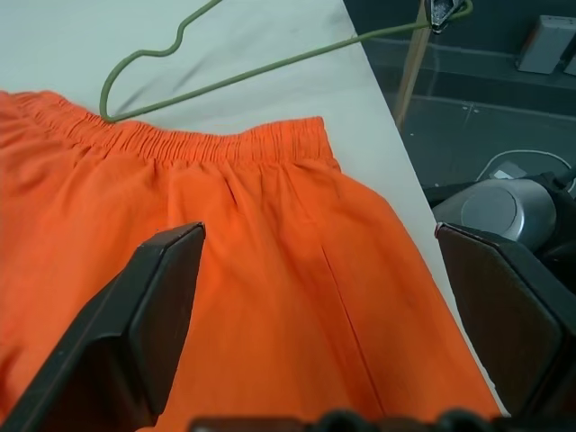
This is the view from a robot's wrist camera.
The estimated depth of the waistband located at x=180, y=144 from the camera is 9.1 in.
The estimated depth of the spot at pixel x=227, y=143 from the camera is 9.1 in.
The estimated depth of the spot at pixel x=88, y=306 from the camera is 2.5 in.
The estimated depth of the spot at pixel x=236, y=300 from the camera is 6.7 in.
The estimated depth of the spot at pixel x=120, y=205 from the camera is 7.6 in.
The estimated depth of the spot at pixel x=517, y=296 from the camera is 2.7 in.
